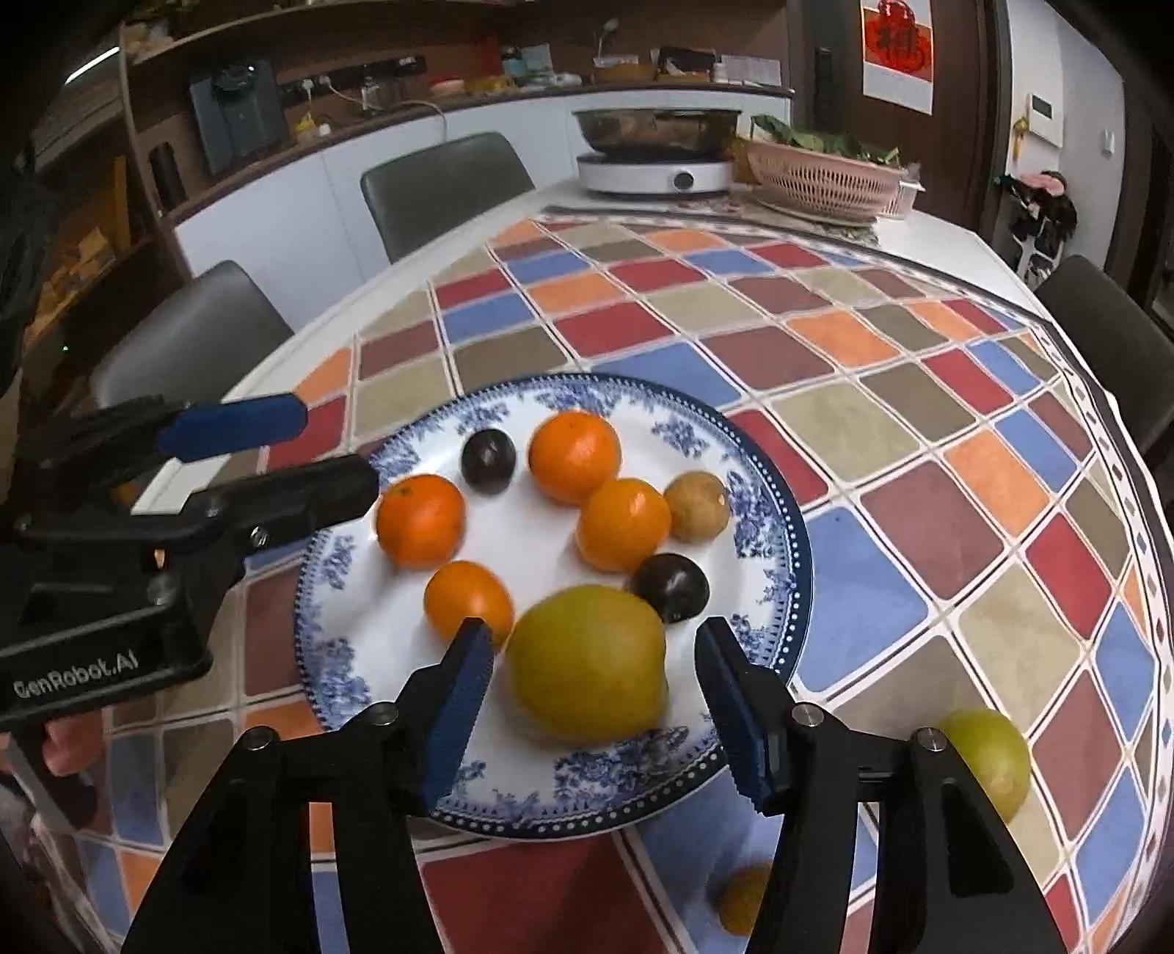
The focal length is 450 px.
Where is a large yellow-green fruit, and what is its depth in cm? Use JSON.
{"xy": [587, 674], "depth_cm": 11.1}
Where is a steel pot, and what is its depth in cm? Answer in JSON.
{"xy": [656, 150], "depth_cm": 48.7}
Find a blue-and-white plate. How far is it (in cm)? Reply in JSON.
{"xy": [748, 502], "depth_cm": 18.1}
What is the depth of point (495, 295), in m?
0.363
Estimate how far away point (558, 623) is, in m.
0.118
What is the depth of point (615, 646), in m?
0.114
